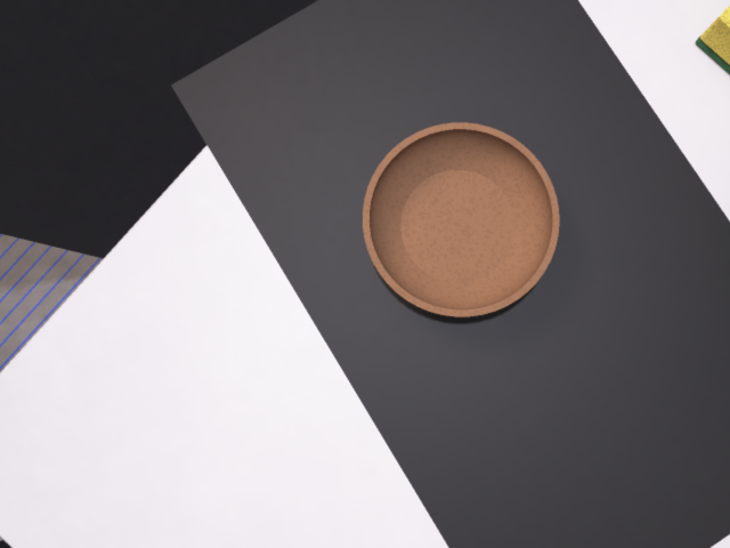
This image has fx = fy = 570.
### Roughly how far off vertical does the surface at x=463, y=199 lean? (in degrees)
90 deg

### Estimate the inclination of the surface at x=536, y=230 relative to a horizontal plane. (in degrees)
47 deg

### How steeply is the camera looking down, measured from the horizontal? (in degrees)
82 deg

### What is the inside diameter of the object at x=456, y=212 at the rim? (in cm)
10.8cm

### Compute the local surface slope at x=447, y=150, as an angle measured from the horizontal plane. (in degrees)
43 deg

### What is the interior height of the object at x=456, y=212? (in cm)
2.4cm

